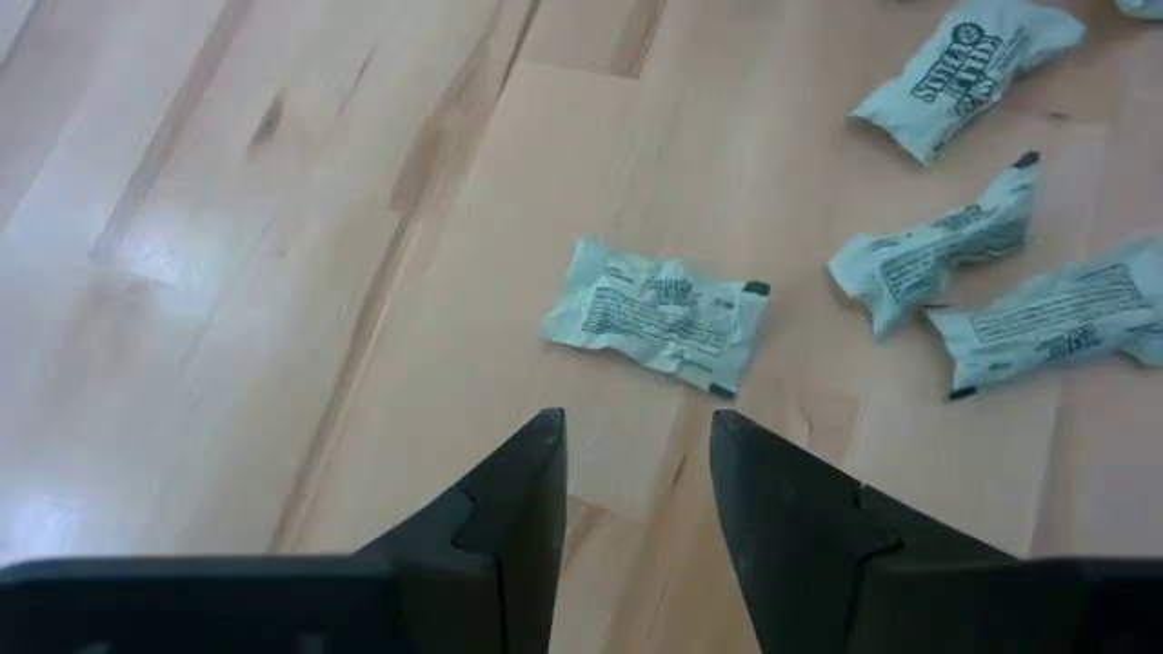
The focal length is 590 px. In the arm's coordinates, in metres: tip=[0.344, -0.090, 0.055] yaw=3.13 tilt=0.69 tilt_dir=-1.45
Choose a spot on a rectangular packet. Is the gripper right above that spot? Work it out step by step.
Rectangular packet: pixel (640, 307)
Going straight down, the gripper lands at: (646, 464)
Offset right in the image ≈ 0.000 m
Offset up in the image ≈ 0.043 m
Image right, in the arm's axes = (cos(yaw), sin(yaw)) = (cos(3.13), sin(3.13)) = (-1.000, 0.012)
Image up, in the arm's axes = (-sin(yaw), cos(yaw)) = (-0.012, -1.000)
Move = offset right × image right + offset up × image up = 0.000 × (-1.000, 0.012) + 0.043 × (-0.012, -1.000) = (-0.001, -0.043) m
Goal = tip + move = (0.344, -0.090) + (-0.001, -0.043) = (0.343, -0.133) m
Distance to move = √((-0.001)² + (-0.043)²) = 0.043 m
Lined up (within 0.02 m)? 0.043 ≥ 0.02, so no
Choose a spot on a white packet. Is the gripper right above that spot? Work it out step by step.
White packet: pixel (891, 271)
Going straight down, the gripper lands at: (646, 464)
Offset right in the image ≈ 0.062 m
Offset up in the image ≈ 0.044 m
Image right, in the arm's axes = (cos(yaw), sin(yaw)) = (cos(3.13), sin(3.13)) = (-1.000, 0.012)
Image up, in the arm's axes = (-sin(yaw), cos(yaw)) = (-0.012, -1.000)
Move = offset right × image right + offset up × image up = 0.062 × (-1.000, 0.012) + 0.044 × (-0.012, -1.000) = (-0.063, -0.043) m
Goal = tip + move = (0.344, -0.090) + (-0.063, -0.043) = (0.281, -0.133) m
Distance to move = √((-0.063)² + (-0.043)²) = 0.076 m
Lined up (within 0.02 m)? 0.076 ≥ 0.02, so no
